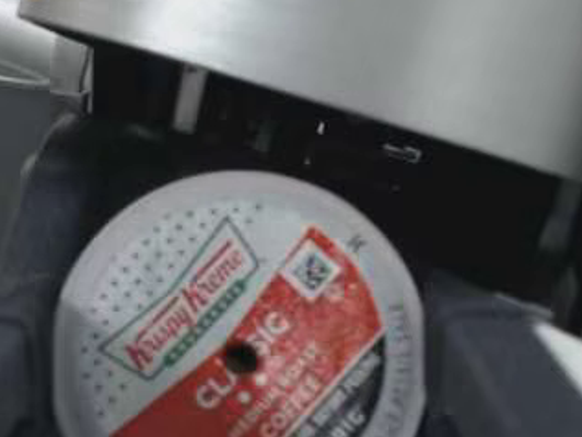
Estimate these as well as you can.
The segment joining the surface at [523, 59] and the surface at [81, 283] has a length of 7 centimetres.
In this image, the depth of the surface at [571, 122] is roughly 17 centimetres.
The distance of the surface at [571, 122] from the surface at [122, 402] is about 8 centimetres.
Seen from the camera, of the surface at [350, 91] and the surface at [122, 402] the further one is the surface at [350, 91].
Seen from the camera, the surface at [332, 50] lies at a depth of 15 centimetres.
